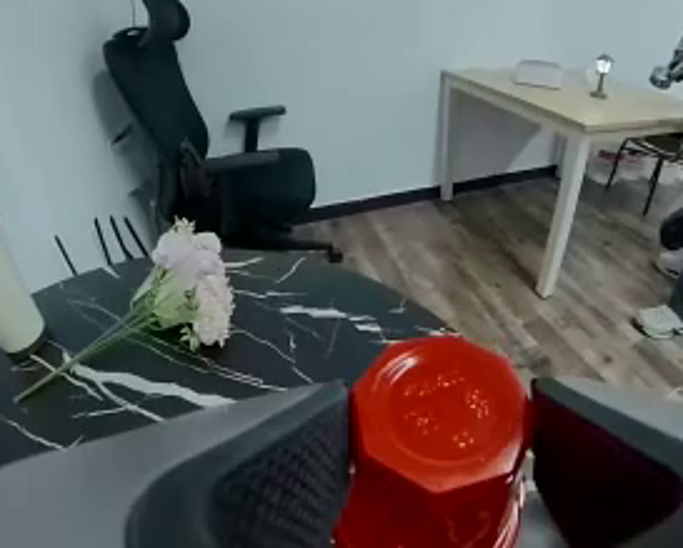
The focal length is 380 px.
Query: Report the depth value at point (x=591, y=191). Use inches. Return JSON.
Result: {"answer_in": 81.2}
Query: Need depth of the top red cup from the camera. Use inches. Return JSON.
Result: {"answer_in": 4.3}
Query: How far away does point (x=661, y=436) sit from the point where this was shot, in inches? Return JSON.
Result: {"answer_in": 2.4}
